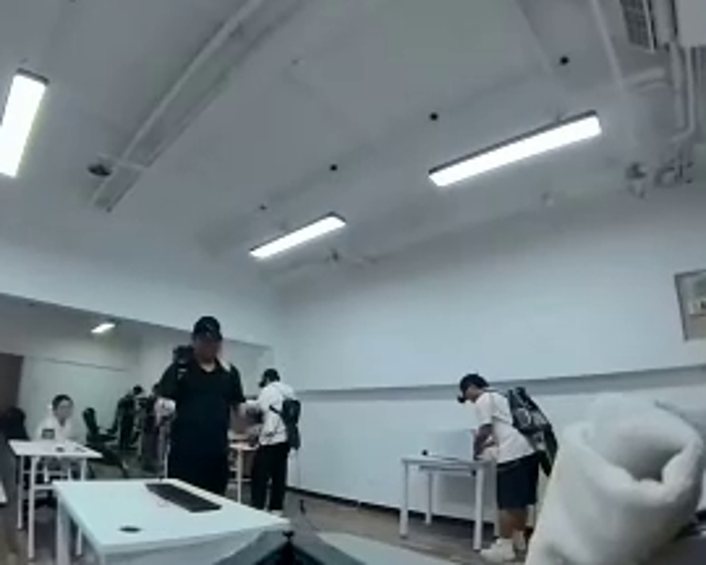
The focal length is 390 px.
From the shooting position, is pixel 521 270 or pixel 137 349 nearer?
pixel 521 270

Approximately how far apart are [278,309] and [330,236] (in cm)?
170.7

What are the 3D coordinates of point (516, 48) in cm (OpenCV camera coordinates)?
(115.8, -163.4, 259.6)

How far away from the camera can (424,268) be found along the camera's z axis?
4.589 metres

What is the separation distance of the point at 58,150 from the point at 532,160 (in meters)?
4.355

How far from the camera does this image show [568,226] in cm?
372.6

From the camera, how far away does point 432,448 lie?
11.325 ft

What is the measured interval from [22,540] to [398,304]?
4.367m

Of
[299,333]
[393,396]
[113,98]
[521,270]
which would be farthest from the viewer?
[299,333]

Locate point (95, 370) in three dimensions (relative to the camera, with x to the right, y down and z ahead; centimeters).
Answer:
(-396.4, 127.5, 519.1)

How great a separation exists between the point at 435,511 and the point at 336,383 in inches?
77.92

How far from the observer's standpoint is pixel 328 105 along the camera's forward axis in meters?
3.124

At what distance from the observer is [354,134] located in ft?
11.196

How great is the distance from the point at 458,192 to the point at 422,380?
6.554 ft

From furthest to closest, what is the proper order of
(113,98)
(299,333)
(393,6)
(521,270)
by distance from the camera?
(299,333), (521,270), (113,98), (393,6)

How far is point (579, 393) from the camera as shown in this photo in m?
3.372

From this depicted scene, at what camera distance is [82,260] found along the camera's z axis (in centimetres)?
379.5

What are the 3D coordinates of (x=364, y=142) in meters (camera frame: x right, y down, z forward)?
(0.120, -1.231, 3.486)

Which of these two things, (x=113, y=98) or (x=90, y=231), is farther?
(x=90, y=231)

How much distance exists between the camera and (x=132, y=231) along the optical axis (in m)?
4.327

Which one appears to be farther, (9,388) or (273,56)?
(9,388)

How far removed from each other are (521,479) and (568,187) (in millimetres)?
2639

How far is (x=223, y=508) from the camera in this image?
1191 millimetres
